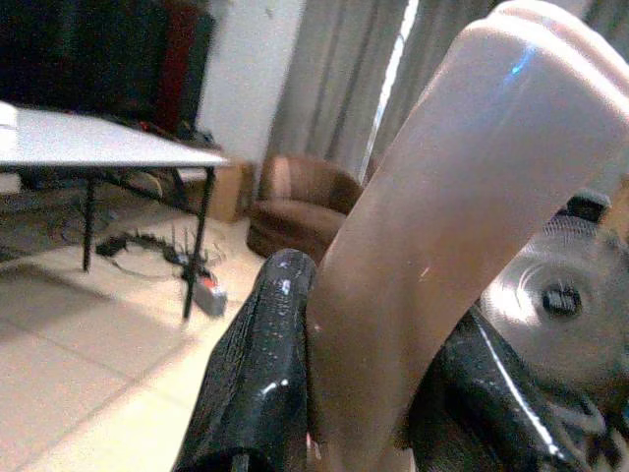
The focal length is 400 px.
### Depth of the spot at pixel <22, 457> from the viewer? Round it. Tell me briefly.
Roughly 33 inches from the viewpoint.

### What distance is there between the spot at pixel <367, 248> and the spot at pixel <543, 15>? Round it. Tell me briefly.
approx 2 inches

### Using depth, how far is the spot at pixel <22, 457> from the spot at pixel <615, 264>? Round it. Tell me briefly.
~56 inches

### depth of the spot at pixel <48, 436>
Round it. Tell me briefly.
That's 35 inches.

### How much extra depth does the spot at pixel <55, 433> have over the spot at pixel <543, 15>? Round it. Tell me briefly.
Roughly 33 inches farther from the camera.

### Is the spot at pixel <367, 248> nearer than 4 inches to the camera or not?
Yep.

